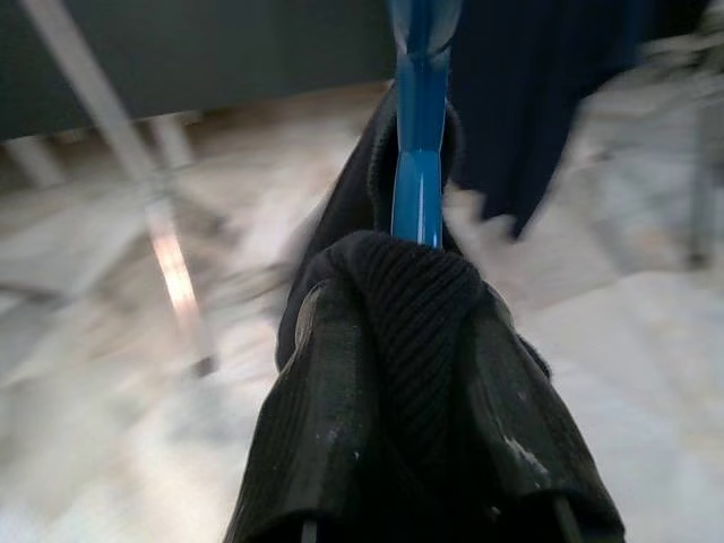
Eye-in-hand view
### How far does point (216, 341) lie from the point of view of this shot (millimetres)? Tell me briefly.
Roughly 932 mm from the viewpoint.

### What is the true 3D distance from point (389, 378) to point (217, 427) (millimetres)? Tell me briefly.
That's roughly 852 mm.

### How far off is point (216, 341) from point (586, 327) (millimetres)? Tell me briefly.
Around 744 mm.

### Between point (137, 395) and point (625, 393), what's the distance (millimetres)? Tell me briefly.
It's about 911 mm.

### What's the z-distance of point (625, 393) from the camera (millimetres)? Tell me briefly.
818 mm, roughly.

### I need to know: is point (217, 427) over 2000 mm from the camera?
No.

